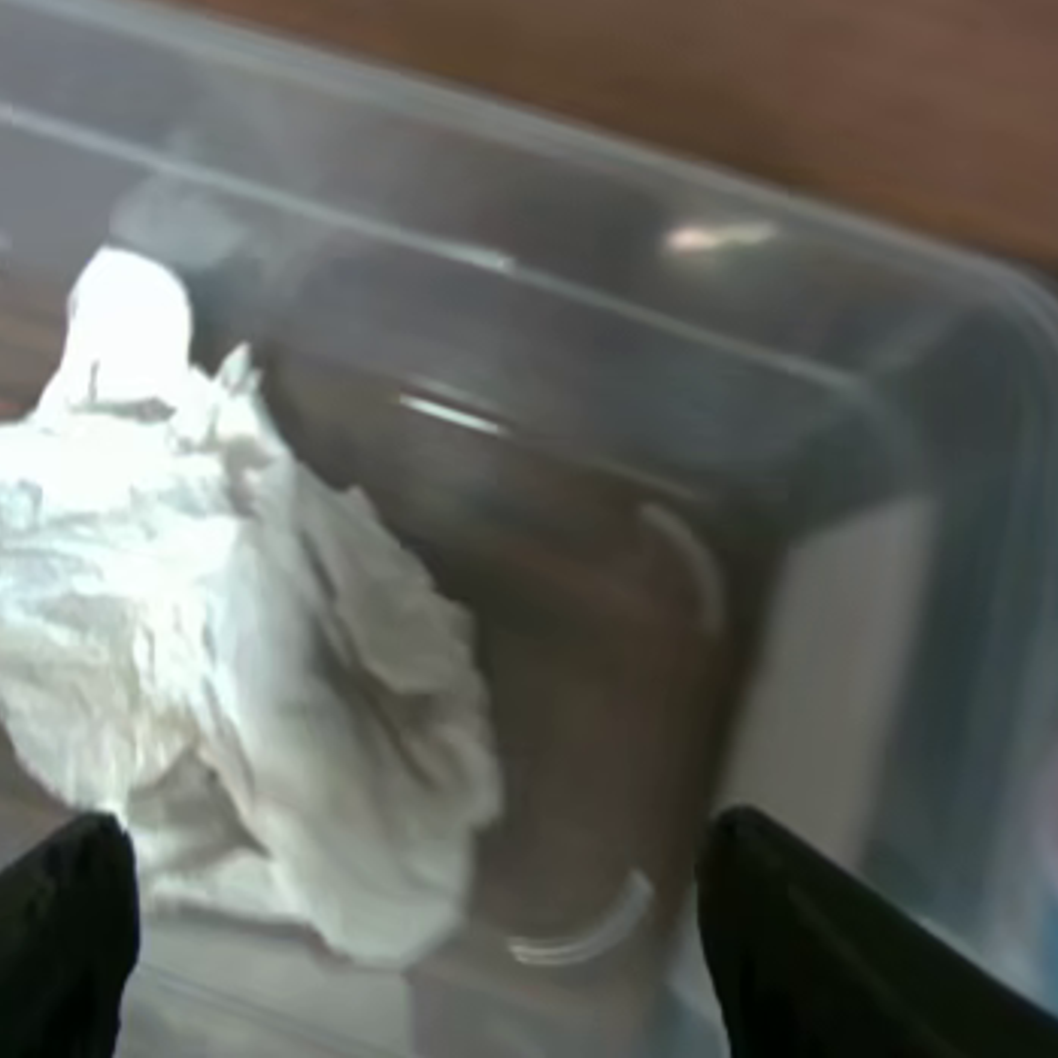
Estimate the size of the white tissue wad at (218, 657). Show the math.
Actual span ~ 13.1 cm
Opposite edges: (18, 422), (450, 930)
Apparent span = sqrt((450 - 18)**2 + (930 - 422)**2) = 667 px
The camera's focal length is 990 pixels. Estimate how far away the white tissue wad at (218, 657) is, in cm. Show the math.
Depth = focal length * actual span / apparent span = 990 * 13.1 / 667 = 19.4 cm
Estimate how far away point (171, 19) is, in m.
0.144
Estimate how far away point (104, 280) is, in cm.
21.2
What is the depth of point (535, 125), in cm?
13.9
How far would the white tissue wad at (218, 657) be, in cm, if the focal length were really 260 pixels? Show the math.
Depth = focal length * actual span / apparent span = 260 * 13.1 / 667 = 5.1 cm
